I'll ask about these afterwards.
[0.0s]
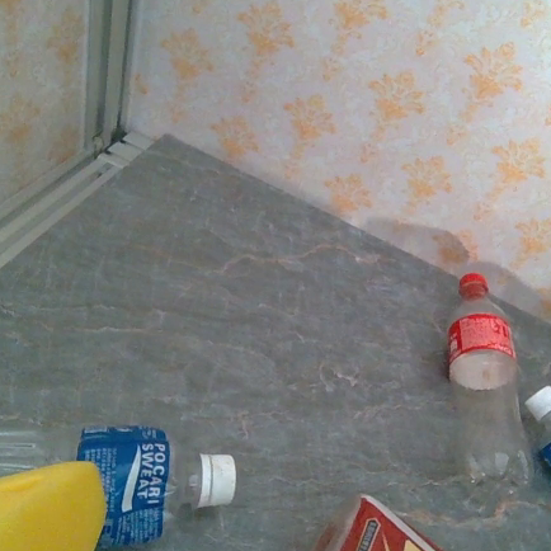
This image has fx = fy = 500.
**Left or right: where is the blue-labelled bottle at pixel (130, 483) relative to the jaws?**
Left.

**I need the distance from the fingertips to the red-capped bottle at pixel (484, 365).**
390 millimetres.

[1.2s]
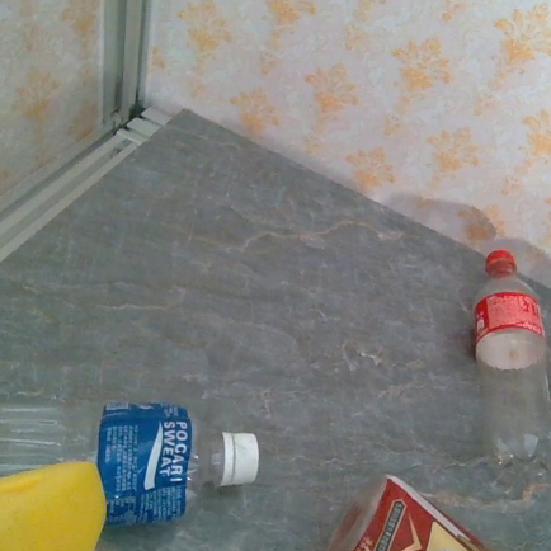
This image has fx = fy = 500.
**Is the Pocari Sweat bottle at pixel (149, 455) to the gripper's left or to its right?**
Left.

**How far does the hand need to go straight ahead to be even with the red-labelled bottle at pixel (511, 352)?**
309 millimetres.

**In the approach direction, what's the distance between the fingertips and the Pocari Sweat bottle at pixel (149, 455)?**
128 millimetres.

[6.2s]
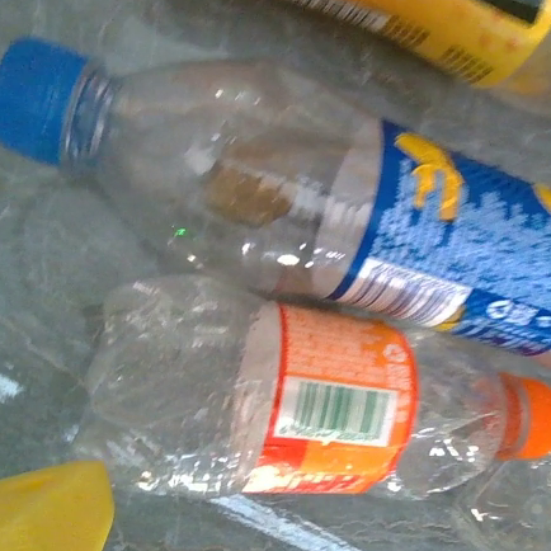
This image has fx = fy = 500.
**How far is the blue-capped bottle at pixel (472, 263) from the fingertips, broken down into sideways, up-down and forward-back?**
Right 36 millimetres; up 17 millimetres; forward 62 millimetres.

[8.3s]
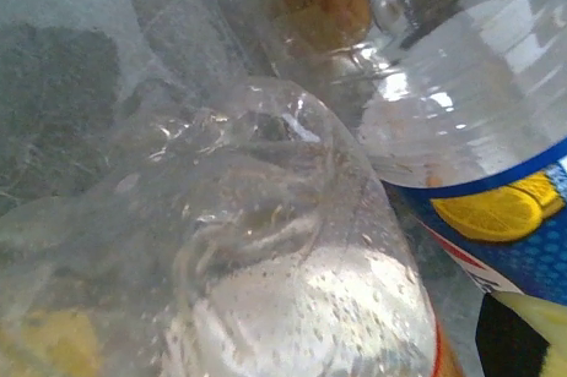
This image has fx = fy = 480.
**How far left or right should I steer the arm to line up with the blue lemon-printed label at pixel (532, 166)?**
Right 44 millimetres.

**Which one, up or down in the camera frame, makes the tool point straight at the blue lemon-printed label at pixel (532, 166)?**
Up.

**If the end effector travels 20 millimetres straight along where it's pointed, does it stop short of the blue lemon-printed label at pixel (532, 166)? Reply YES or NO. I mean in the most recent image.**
NO.

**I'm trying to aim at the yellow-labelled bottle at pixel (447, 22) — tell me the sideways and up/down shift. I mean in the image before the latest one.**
Right 30 millimetres; up 79 millimetres.

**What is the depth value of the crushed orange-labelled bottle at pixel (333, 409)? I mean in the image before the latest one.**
134 millimetres.

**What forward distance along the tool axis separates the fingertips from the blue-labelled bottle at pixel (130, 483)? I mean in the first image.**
124 millimetres.

